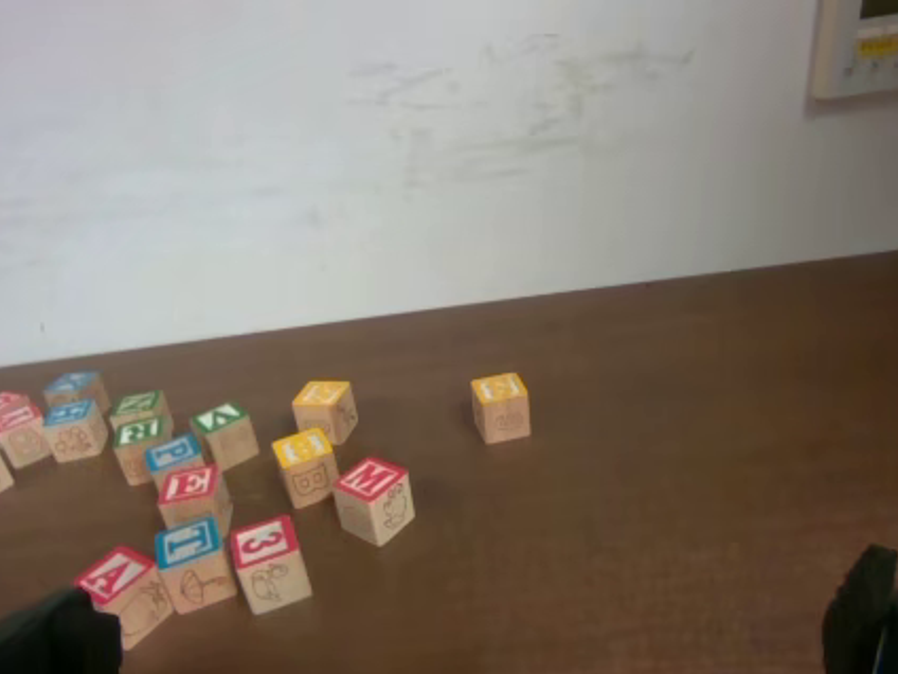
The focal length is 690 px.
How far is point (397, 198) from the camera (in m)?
0.582
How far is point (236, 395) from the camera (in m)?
0.536
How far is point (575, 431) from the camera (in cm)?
43.7
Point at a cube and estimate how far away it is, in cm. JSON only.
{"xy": [195, 569], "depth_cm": 32.8}
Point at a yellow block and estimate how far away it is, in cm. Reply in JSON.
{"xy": [299, 448], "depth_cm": 40.1}
